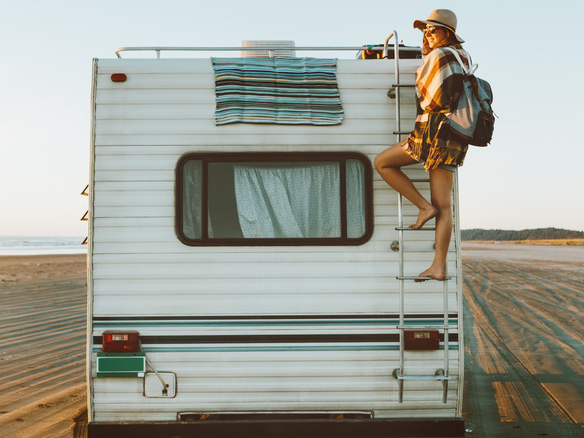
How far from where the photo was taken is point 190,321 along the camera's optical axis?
368 centimetres

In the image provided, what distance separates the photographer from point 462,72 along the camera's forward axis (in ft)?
11.2

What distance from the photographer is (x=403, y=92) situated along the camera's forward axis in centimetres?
378

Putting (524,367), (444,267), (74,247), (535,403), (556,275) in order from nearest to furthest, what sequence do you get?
(444,267) < (535,403) < (524,367) < (556,275) < (74,247)

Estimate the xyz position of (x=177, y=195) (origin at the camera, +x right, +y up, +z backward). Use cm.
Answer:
(-75, 15, -376)

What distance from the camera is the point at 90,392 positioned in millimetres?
3676

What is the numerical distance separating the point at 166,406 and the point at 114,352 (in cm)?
47

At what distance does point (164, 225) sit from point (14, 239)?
79.5 meters

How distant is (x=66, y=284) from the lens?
16388 millimetres

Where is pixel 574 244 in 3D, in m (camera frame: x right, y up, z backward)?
(31.01, -2.79, -62.42)

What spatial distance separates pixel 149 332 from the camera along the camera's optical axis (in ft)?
12.1

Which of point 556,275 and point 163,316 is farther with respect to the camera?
point 556,275

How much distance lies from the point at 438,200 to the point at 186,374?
1936 mm

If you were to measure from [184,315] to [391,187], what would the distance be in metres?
1.56

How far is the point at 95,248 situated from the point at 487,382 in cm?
481

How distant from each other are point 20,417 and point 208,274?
9.34ft

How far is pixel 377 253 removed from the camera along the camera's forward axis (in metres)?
3.69

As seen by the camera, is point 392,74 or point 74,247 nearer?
point 392,74

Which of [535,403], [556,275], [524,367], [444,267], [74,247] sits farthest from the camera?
[74,247]

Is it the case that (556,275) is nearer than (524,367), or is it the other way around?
(524,367)

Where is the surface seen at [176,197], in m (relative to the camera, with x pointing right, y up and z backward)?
(-0.75, 0.14, -3.76)

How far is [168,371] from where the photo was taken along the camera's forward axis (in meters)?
3.67

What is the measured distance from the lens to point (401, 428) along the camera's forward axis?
362cm
